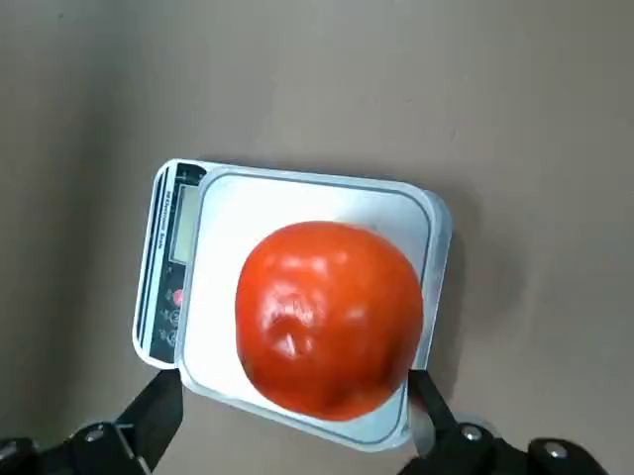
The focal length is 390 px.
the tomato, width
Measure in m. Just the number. 0.079
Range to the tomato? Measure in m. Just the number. 0.145
